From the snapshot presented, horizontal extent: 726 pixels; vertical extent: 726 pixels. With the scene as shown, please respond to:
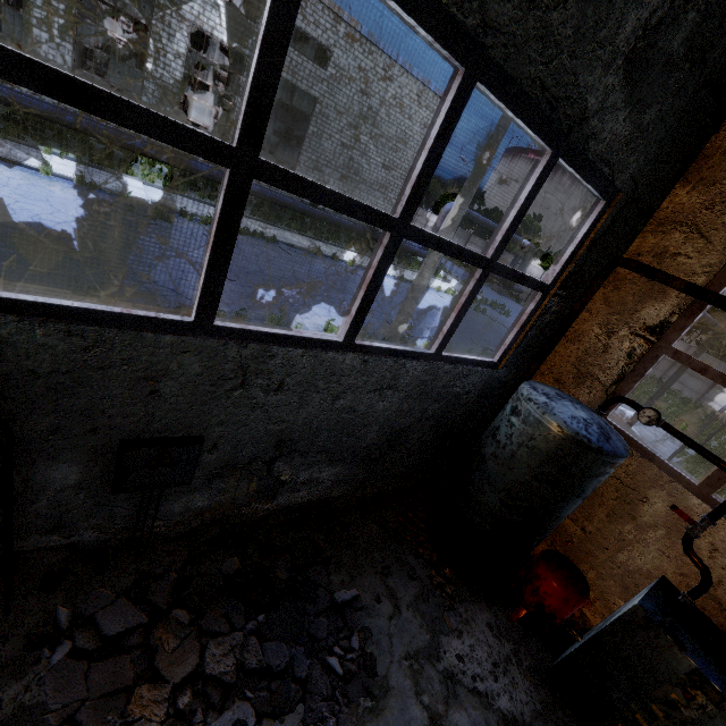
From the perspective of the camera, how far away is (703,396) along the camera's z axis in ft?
92.9

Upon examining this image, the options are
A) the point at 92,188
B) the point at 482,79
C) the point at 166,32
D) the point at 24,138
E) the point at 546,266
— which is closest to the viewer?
the point at 482,79

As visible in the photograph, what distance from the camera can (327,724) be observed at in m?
3.20

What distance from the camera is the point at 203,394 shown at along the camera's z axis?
300 cm

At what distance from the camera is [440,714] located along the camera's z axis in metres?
3.64

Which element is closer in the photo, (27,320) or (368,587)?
(27,320)

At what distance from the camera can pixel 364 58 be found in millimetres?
22719

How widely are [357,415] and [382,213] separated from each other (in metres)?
2.24

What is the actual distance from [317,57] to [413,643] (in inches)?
1272

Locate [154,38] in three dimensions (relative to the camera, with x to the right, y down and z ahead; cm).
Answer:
(-1029, -1606, 1794)

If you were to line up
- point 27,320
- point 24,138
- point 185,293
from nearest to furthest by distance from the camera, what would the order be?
point 27,320, point 185,293, point 24,138

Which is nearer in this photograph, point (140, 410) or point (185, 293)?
point (140, 410)

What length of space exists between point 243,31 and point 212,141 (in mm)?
24446

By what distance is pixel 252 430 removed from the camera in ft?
11.5

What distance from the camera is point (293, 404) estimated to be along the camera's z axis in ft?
11.7

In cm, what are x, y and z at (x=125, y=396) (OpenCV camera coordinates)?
(-175, 25, 268)

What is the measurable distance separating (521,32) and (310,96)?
2620cm

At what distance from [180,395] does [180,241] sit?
10949 millimetres

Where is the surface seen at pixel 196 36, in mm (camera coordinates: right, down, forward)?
(-14507, -28469, 31688)

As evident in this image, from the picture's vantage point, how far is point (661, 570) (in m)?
4.41

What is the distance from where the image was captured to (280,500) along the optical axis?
4461 millimetres

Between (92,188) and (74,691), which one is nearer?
(74,691)

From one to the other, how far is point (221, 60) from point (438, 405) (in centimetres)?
4153
